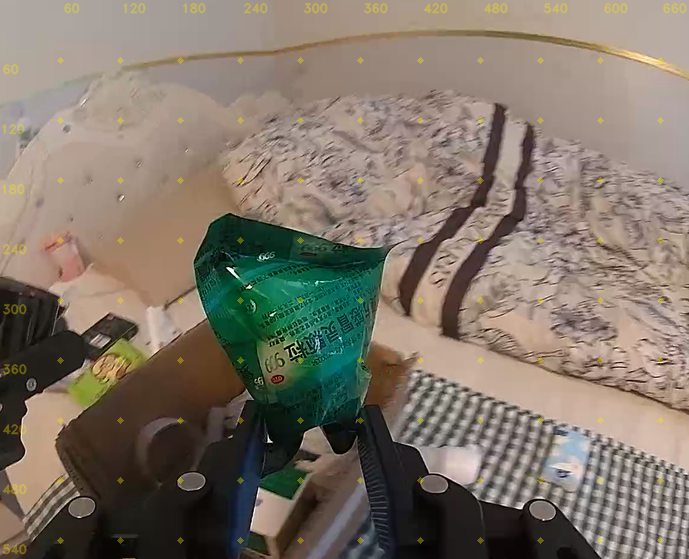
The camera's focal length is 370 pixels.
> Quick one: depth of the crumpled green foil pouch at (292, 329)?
3.4 in
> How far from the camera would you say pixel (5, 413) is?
2.8 in
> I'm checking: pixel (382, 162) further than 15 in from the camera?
Yes
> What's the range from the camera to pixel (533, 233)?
27.9 in
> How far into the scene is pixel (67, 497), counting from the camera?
12.0 in
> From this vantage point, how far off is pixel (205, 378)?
15.3 in
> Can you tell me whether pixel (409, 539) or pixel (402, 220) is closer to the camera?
Pixel (409, 539)
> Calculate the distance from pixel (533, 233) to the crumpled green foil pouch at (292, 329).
29.8 in
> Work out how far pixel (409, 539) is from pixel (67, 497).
19.2 in
